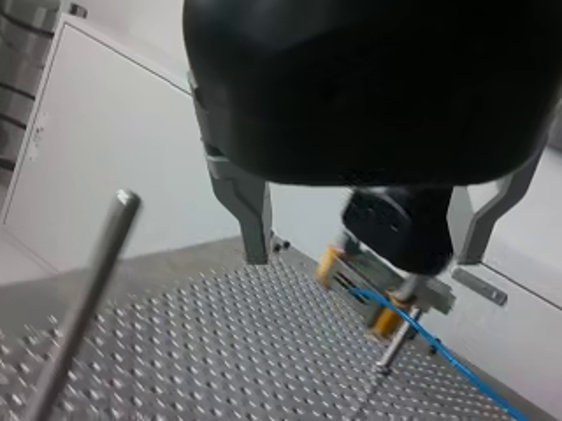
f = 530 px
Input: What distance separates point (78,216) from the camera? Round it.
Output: approximately 157 centimetres
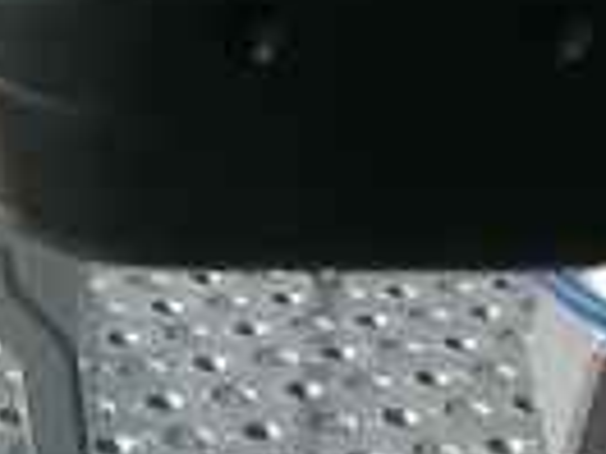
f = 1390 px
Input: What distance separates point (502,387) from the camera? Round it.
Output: approximately 28 centimetres
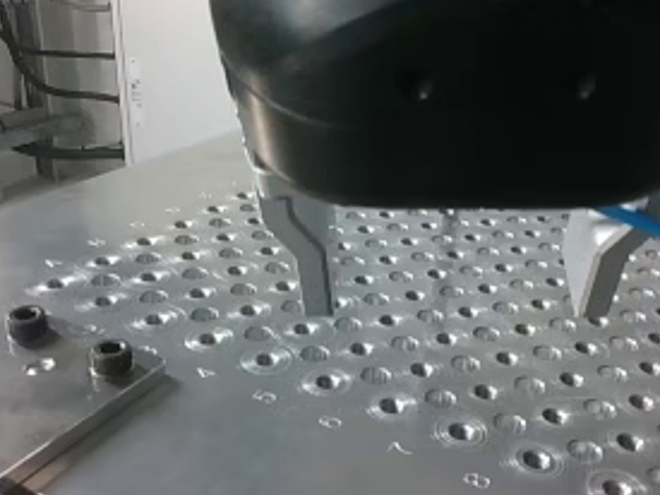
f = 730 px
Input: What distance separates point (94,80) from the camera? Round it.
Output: approximately 204 centimetres
